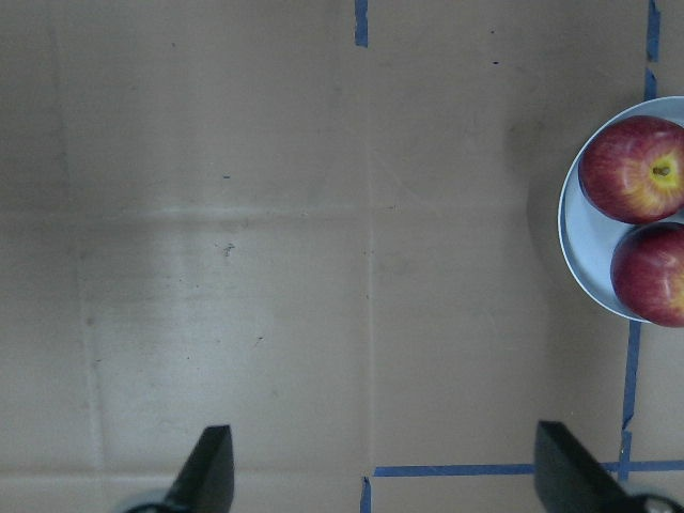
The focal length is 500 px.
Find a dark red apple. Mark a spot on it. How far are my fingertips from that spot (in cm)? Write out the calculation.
Where the fingertips would meet: at (381, 436), depth ≈ 16.0 cm
Dark red apple: at (633, 160), depth ≈ 34.1 cm
Ahead = object depth − fingertip depth = 34.1 − 16.0 = 18.1 cm
Right of the fingertips ≈ 18.7 cm
Down from the fingertips ≈ -12.5 cm
Total distance = √(ahead² + right² + down²) = √(18.1² + 18.7² + (-12.5)²) = 28.9 cm
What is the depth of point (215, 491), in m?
0.127
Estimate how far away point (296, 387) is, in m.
0.441
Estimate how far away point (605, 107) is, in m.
0.401
